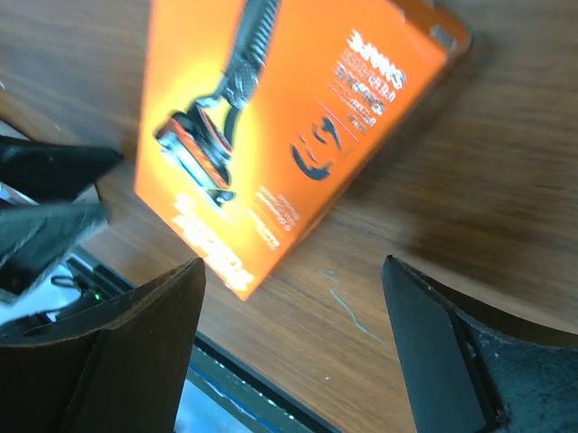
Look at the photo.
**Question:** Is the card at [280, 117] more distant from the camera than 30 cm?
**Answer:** No.

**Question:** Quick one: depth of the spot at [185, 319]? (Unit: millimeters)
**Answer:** The spot at [185, 319] sits about 123 mm away.

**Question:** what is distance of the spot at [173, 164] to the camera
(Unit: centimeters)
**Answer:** Depth: 18.4 cm.

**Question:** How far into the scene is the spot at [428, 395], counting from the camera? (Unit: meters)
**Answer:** It's roughly 0.099 m from the lens.

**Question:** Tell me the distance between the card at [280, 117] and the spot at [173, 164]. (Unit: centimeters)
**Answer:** Looks like 8.1 cm.

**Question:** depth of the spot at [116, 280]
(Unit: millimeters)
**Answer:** Estimated at 457 mm.

